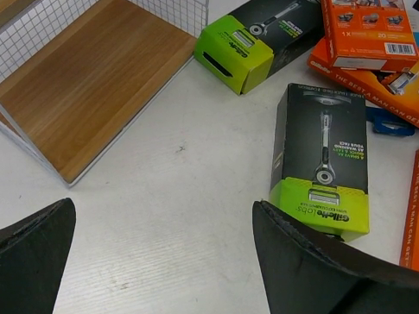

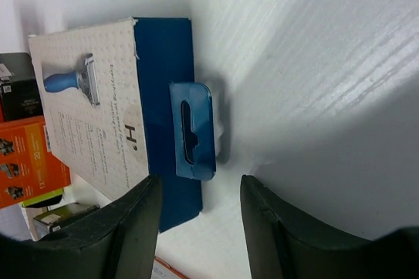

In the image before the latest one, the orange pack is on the right.
